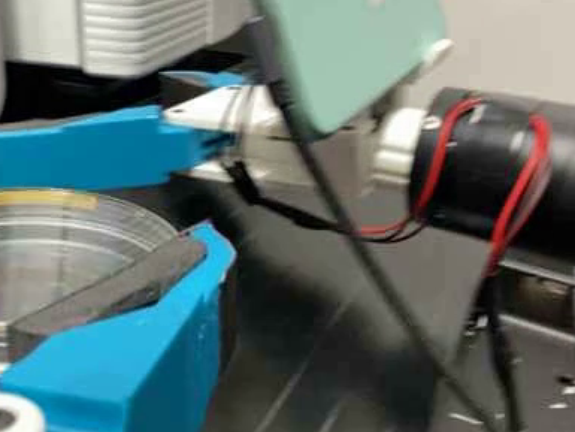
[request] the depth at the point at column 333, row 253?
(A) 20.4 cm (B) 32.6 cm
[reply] B
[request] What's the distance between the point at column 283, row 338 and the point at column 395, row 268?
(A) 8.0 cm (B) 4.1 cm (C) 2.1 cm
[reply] A
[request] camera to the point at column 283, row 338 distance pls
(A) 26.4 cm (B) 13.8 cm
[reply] A
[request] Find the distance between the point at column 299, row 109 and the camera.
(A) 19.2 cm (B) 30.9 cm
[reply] A
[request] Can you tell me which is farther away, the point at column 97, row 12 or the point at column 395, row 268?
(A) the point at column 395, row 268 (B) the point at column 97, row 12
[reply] B
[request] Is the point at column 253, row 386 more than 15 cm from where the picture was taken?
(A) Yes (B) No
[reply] A
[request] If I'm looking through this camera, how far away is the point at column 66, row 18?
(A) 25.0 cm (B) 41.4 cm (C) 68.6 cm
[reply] B
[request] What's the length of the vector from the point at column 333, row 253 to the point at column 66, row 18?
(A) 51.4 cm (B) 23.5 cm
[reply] B
